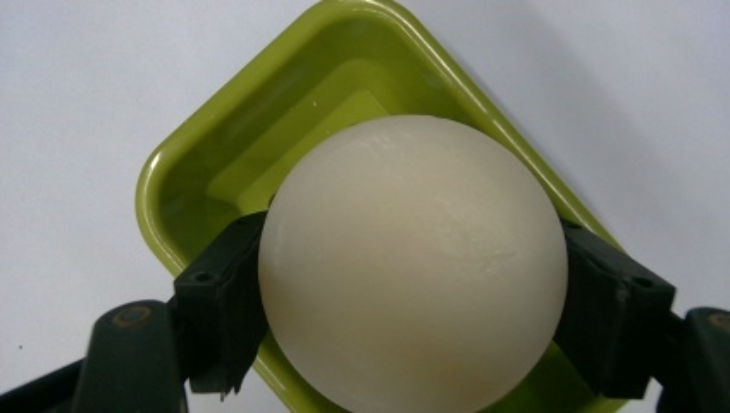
Query: What's the distance to the lime-green rectangular container @ column 214, row 172 from the camera position?
Result: 0.114 m or so.
Query: What's the distance to the cream-white ball @ column 414, row 265 from the camera position?
Result: 0.071 m or so.
Query: What's the distance to the spot at pixel column 593, row 188 from the camera position?
Result: 0.125 m or so.
Query: What's the distance to the spot at pixel column 410, row 289 from the camera position?
Result: 0.071 m or so.
Query: What's the distance to the spot at pixel column 415, row 277 from the camera position?
Result: 0.071 m or so.
Query: What's the distance to the spot at pixel column 303, row 327 from the camera position?
Result: 0.076 m or so.
Query: distance from camera to the spot at pixel column 691, row 179?
Result: Close to 0.123 m.
Query: Tell me the distance from the viewpoint to the spot at pixel column 550, row 95.
Result: Depth: 0.125 m.
